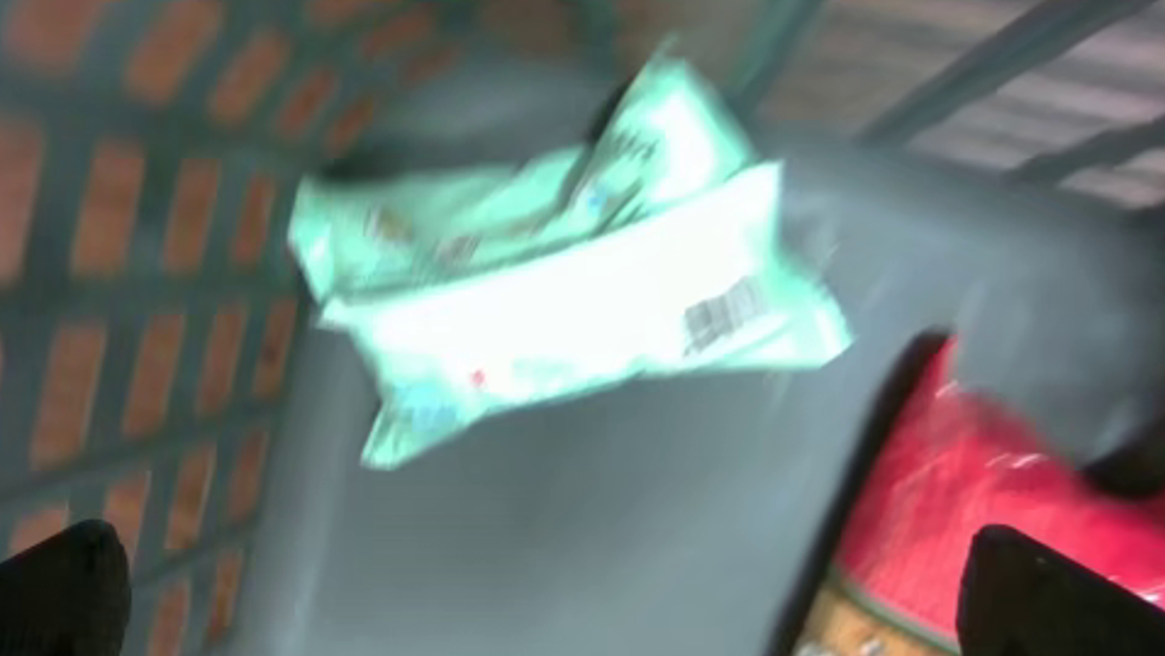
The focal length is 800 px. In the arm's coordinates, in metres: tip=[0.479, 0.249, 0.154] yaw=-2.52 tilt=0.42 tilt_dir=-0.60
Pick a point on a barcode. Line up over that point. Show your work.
Barcode: pixel (720, 313)
Spot straight below the gripper: (597, 381)
Gap right in the picture ≈ 0.030 m
Gap up in the picture ≈ 0.023 m
Picture right, in the arm's axes = (cos(yaw), sin(yaw)) = (cos(-2.52), sin(-2.52)) = (-0.813, -0.582)
Picture up, in the arm's axes = (-sin(yaw), cos(yaw)) = (0.582, -0.813)
Move = gap right × picture right + gap up × picture up = 0.030 × (-0.813, -0.582) + 0.023 × (0.582, -0.813) = (-0.011, -0.036) m
Goal = tip + move = (0.479, 0.249) + (-0.011, -0.036) = (0.468, 0.213) m
Length of the move = √((-0.011)² + (-0.036)²) = 0.038 m
Lined up before moving (within 0.02 m)? 0.038 ≥ 0.02, so no
